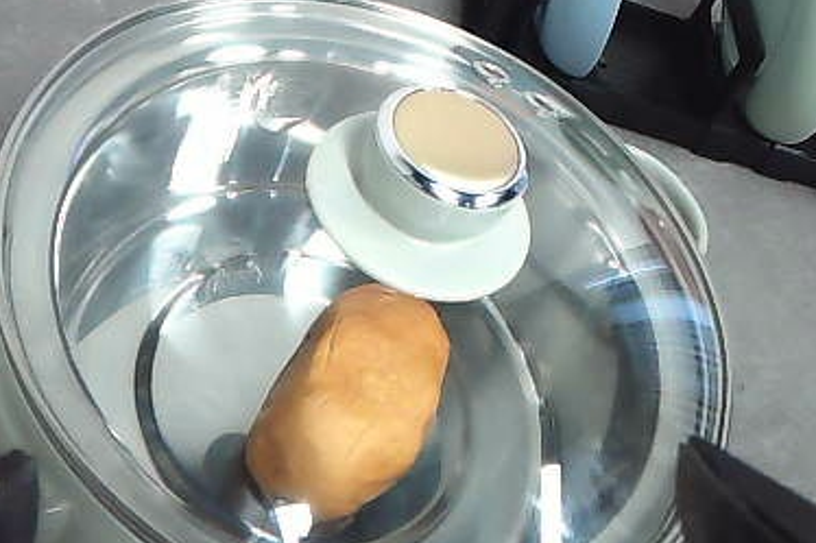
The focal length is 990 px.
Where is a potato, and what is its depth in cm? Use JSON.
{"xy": [341, 424], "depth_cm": 32.1}
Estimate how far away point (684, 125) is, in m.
0.633
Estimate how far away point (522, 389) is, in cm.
42.5
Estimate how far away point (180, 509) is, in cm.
25.1
